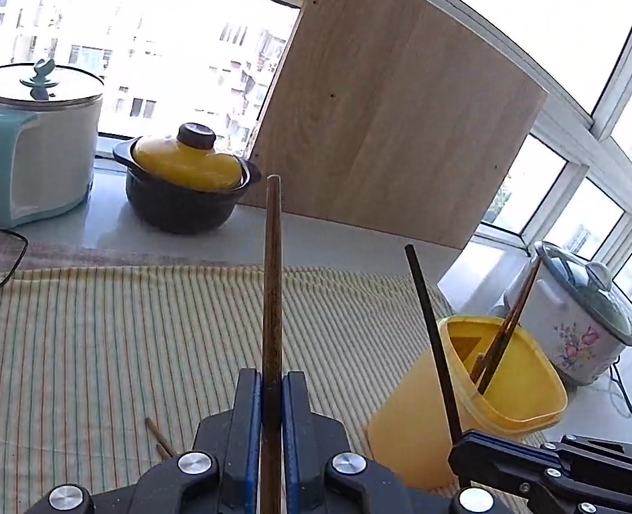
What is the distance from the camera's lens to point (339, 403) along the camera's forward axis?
390 millimetres

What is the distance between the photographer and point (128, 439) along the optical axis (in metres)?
0.265

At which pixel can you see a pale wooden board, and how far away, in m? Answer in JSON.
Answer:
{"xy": [394, 116], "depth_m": 0.641}

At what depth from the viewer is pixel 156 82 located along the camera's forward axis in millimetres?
567

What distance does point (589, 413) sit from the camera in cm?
61.6

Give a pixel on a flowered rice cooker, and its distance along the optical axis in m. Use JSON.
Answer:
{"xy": [582, 331], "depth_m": 0.564}

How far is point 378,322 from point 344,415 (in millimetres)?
171

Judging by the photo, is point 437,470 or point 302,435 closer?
point 302,435

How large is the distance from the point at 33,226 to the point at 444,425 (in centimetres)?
46.1

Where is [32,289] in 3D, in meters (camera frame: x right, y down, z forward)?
(-0.264, 0.027, 0.320)

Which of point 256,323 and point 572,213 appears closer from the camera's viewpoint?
point 256,323

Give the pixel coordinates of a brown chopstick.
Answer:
(272, 284)

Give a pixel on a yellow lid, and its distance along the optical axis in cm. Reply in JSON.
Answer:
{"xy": [187, 183], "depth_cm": 45.9}

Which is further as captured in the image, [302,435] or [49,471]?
[49,471]

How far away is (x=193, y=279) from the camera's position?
43.8cm

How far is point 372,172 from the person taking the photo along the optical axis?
69.0cm

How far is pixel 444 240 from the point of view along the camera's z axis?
0.867 meters

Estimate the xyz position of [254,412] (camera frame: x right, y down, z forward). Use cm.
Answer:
(-1.5, 3.8, 9.6)

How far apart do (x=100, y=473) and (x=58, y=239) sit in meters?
0.274

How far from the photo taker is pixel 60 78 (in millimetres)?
393

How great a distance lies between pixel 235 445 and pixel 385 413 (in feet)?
0.984
